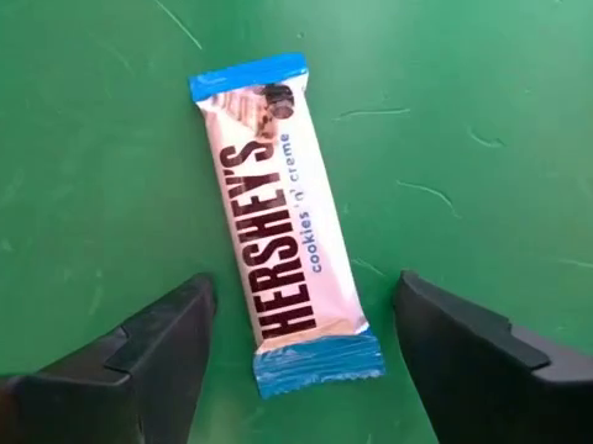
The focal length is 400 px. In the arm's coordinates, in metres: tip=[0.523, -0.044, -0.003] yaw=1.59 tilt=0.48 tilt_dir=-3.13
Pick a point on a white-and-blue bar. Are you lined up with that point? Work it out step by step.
White-and-blue bar: pixel (283, 222)
Going straight down, the gripper lands at: (308, 291)
Offset right in the image ≈ -0.008 m
Offset up in the image ≈ 0.016 m
Image right, in the arm's axes = (cos(yaw), sin(yaw)) = (cos(1.59), sin(1.59)) = (-0.019, 1.000)
Image up, in the arm's axes = (-sin(yaw), cos(yaw)) = (-1.000, -0.019)
Move = offset right · image right + offset up · image up = -0.008 · (-0.019, 1.000) + 0.016 · (-1.000, -0.019) = (-0.016, -0.008) m
Target = tip + move = (0.523, -0.044) + (-0.016, -0.008) = (0.507, -0.052) m
Distance to move = √((-0.016)² + (-0.008)²) = 0.018 m
Lined up (within 0.02 m)? 0.018 < 0.02, so yes
